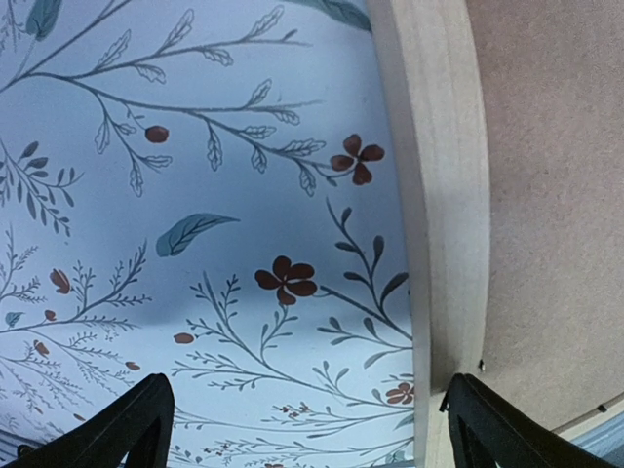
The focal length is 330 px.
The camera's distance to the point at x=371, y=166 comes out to 9.7 cm.
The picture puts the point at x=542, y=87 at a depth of 6.9 cm.
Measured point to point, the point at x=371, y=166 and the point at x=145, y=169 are 7.1 cm apart.
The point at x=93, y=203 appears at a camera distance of 10.1 cm.
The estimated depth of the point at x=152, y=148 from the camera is 9.5 cm.
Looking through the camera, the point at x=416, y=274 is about 9.7 cm away.
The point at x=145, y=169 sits 9.7 cm from the camera.
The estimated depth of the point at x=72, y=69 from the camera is 8.4 cm.
